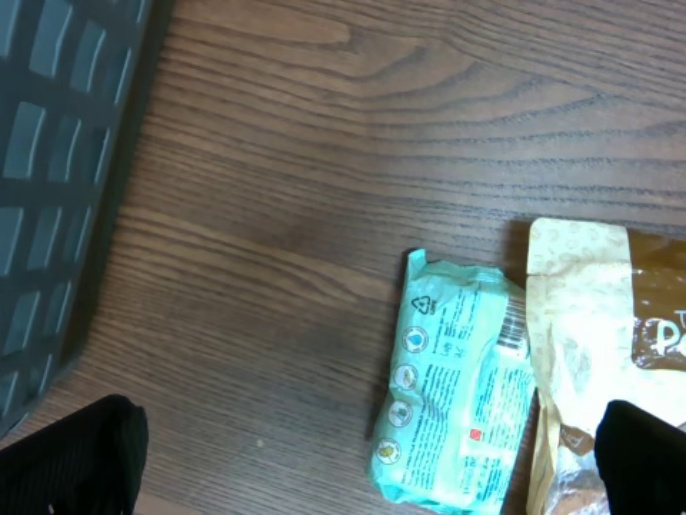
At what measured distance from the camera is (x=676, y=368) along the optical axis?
18.5 cm

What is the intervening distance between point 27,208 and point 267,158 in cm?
11.3

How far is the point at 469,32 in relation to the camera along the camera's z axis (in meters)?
0.23

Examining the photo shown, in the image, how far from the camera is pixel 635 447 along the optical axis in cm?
8.0

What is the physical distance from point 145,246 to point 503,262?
196 mm

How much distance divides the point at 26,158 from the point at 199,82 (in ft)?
0.36

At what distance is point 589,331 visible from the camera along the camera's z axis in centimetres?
19.4

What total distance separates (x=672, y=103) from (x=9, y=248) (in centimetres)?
30.1

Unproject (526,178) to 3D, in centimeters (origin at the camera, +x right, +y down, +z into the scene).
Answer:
(9.5, -4.1, 23.7)

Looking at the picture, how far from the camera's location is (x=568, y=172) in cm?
23.4

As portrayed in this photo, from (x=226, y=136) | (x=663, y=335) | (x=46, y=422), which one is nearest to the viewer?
(x=663, y=335)

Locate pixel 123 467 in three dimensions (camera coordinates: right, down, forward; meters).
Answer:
(-0.044, 0.042, 0.095)

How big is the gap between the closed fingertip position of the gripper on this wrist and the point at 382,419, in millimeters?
142

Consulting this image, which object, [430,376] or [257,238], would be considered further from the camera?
[257,238]

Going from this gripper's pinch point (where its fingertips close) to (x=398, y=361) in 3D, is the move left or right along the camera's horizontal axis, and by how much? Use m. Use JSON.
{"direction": "right", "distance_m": 0.024}

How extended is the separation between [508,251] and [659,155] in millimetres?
90

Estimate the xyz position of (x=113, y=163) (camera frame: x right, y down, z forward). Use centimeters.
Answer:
(-11.4, -4.7, 23.6)

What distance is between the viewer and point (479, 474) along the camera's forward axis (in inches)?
8.81

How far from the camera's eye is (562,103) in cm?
23.2

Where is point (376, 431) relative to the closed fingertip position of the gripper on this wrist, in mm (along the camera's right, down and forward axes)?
(13, 52, 134)

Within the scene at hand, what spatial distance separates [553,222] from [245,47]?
18.1 cm

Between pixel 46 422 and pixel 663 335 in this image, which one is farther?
pixel 46 422

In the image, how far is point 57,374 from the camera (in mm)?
247

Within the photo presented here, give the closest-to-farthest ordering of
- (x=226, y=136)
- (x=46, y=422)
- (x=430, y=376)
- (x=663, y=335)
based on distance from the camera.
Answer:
(x=663, y=335), (x=430, y=376), (x=226, y=136), (x=46, y=422)

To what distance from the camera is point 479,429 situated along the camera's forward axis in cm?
22.3

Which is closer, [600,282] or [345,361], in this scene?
[600,282]

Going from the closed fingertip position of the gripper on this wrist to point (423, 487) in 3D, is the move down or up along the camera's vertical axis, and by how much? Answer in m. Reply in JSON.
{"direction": "down", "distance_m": 0.079}
